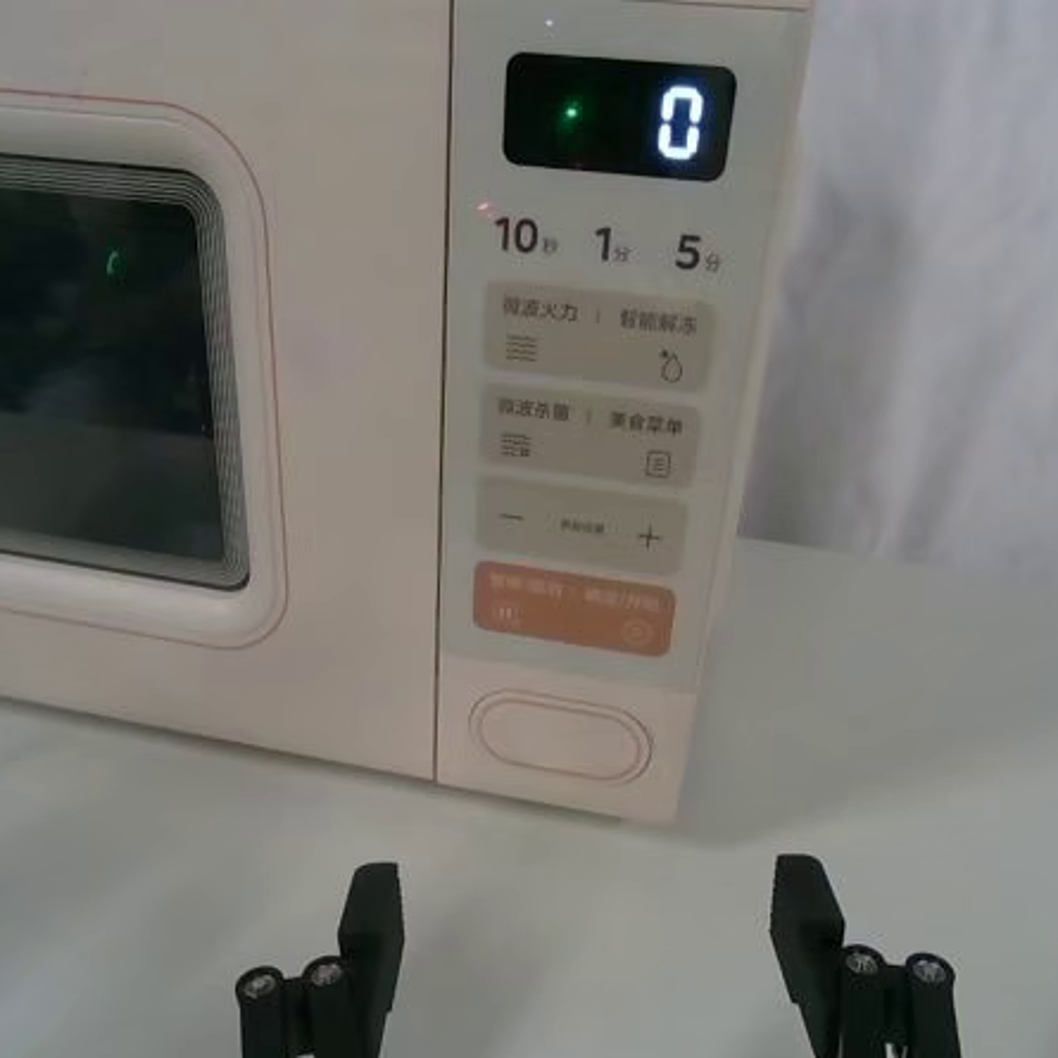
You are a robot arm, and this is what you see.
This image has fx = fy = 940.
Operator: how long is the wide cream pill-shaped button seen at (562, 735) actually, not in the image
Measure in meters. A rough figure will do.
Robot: 0.06 meters
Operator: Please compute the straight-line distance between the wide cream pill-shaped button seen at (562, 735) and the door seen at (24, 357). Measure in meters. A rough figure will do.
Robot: 0.20 meters
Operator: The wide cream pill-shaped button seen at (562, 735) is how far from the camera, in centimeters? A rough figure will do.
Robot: 29 centimeters
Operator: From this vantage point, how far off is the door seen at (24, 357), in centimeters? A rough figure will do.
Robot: 28 centimeters
